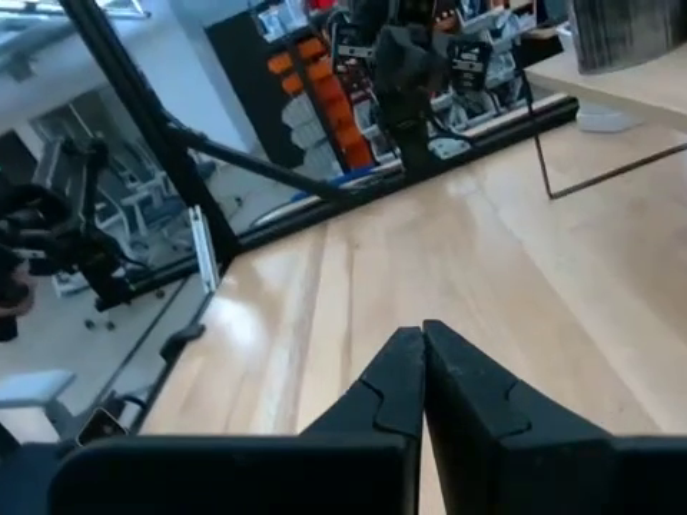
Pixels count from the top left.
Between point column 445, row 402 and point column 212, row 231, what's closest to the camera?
point column 445, row 402
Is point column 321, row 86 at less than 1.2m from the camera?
no
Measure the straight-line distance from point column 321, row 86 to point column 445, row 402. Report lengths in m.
2.82
